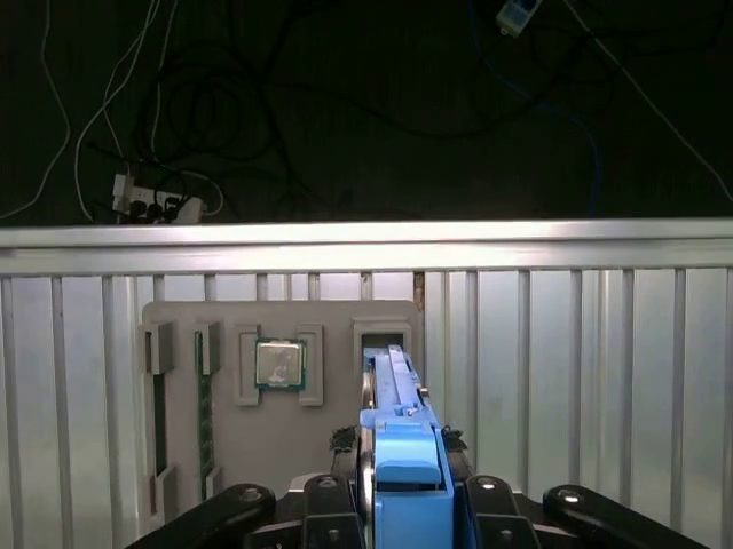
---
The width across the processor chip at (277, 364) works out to 3.7 centimeters.
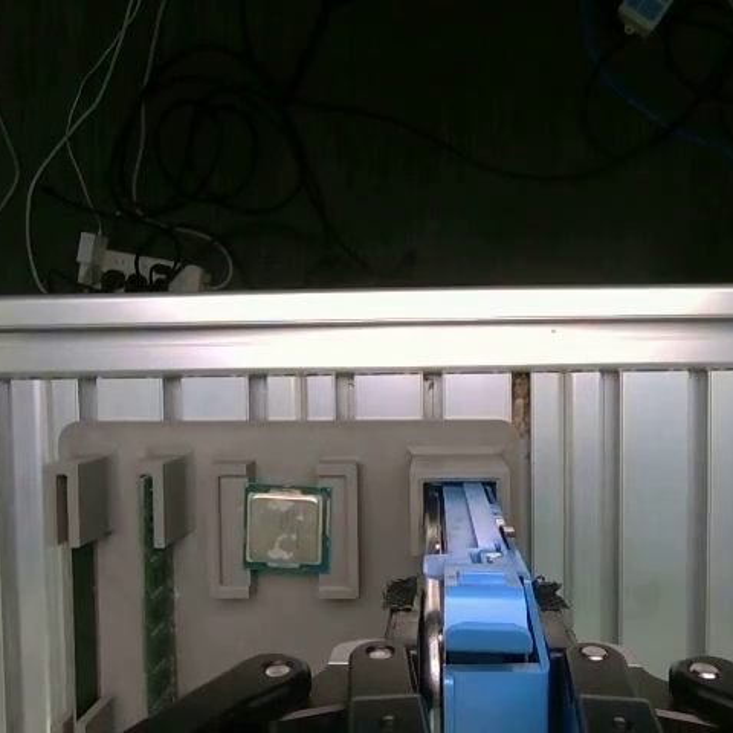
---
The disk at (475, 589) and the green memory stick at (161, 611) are 18.7 centimeters apart.
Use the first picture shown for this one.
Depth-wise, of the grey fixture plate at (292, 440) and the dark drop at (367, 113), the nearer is the grey fixture plate.
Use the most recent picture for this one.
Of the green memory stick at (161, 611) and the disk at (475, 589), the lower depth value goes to the disk.
